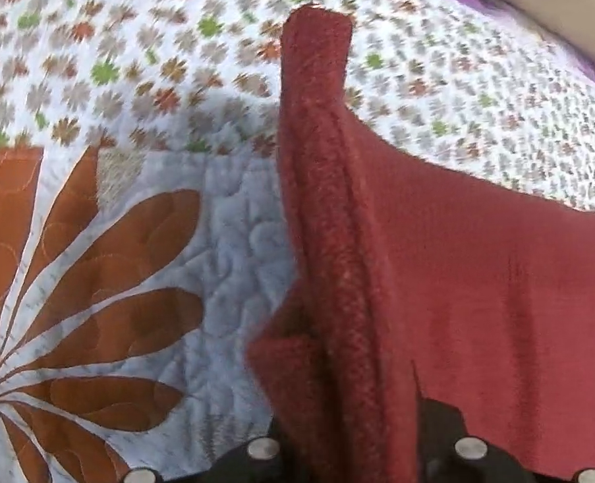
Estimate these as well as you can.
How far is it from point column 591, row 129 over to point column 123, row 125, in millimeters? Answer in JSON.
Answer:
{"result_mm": 439}
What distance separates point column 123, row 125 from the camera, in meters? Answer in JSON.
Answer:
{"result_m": 0.180}
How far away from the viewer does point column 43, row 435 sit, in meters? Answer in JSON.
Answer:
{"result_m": 0.139}
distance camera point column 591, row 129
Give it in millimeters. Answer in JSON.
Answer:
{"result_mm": 345}
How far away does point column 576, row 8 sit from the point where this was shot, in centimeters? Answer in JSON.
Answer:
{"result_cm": 28.7}
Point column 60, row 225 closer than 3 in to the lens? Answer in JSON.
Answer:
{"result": false}
